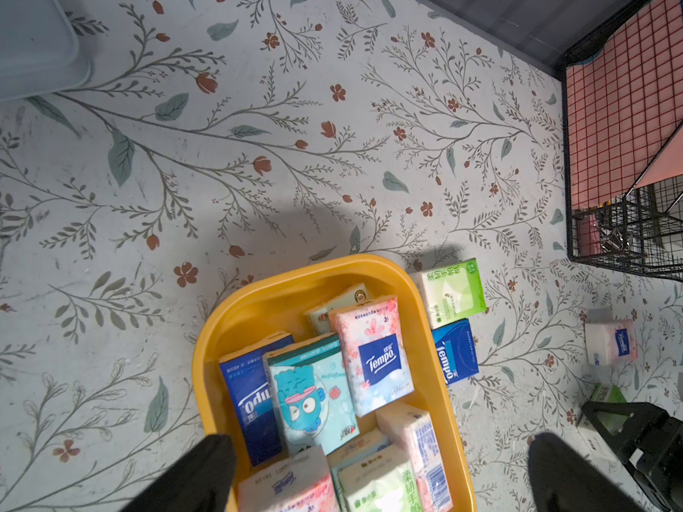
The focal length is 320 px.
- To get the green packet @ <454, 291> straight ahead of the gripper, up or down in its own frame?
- down
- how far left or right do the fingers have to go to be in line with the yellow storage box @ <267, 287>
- left by 0.069 m
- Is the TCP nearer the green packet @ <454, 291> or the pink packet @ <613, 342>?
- the green packet
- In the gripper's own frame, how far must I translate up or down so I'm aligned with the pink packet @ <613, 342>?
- down by 0.171 m
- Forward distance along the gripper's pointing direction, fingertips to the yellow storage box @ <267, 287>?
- 0.113 m
